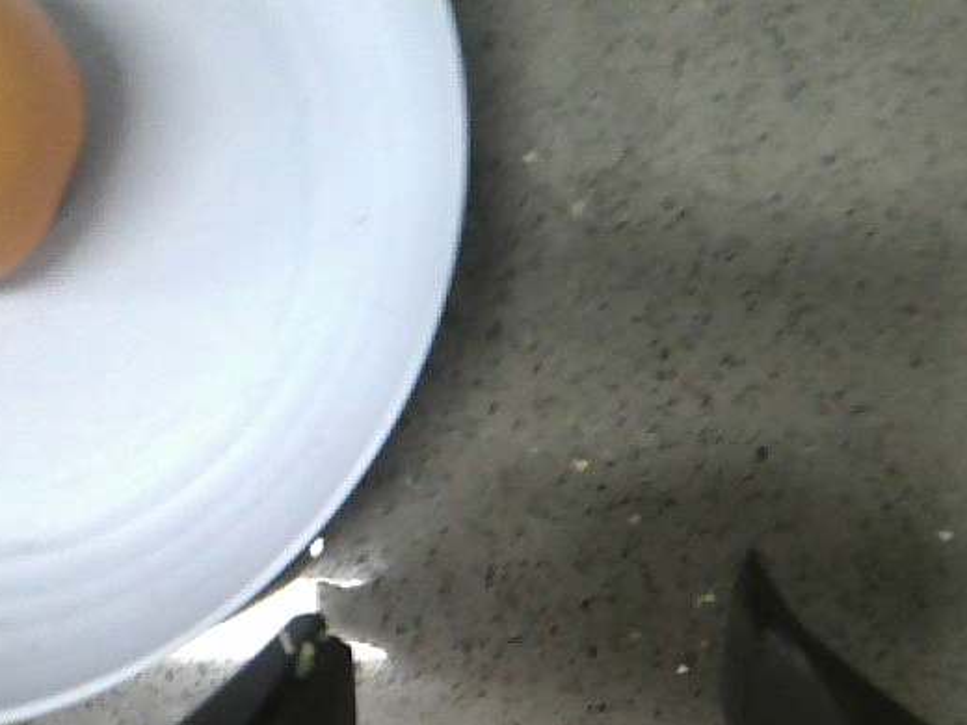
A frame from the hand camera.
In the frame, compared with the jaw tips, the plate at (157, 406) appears higher.
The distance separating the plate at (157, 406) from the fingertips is 13.7 centimetres.
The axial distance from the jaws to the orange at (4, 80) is 9.2 centimetres.
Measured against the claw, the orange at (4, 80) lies left.
